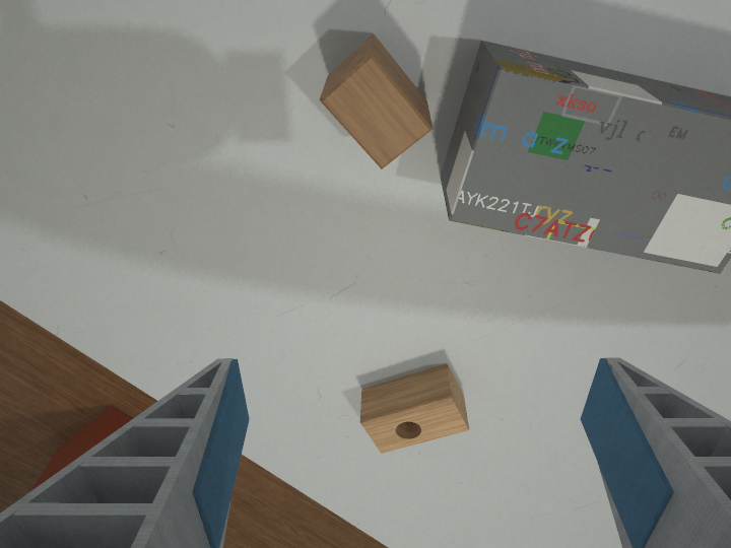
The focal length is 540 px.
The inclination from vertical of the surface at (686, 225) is 90°.
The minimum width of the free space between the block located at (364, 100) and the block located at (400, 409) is 16.1 centimeters.
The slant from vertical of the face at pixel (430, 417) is 90°.
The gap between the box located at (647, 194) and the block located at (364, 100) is 1.7 centimeters.
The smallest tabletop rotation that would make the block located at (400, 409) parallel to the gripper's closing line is 24°.
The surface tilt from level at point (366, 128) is 0°.
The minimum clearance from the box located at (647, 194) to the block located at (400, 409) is 12.8 centimeters.
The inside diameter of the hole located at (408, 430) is 1.7 centimeters.
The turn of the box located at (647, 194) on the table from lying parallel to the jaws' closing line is 12°.
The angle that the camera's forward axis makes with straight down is 34°.
